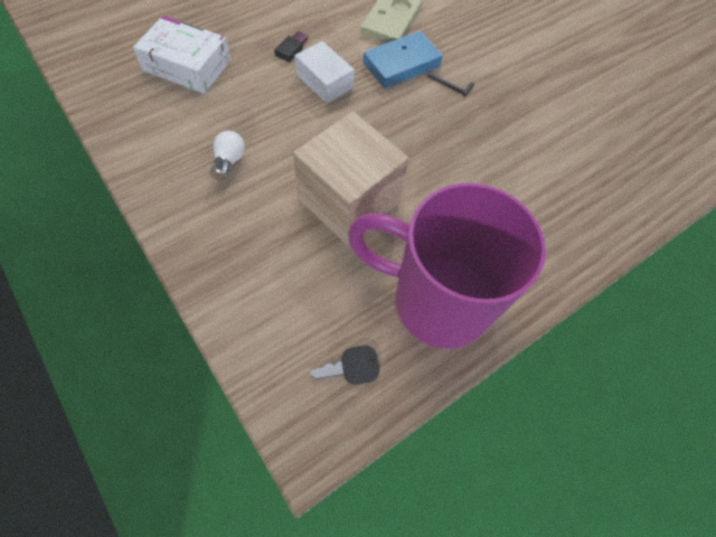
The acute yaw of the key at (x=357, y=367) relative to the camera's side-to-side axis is 11°.
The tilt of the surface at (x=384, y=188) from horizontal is 90°.
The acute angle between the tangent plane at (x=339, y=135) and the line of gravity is 90°.
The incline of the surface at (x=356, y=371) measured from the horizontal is 0°.
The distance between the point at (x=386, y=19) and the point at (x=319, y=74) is 0.11 m.
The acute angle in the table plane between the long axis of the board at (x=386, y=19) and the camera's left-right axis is 66°.
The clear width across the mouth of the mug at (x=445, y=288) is 0.07 m.
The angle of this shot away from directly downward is 26°.
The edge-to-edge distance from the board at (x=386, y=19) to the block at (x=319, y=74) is 0.05 m.
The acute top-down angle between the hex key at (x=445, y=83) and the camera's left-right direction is 33°.
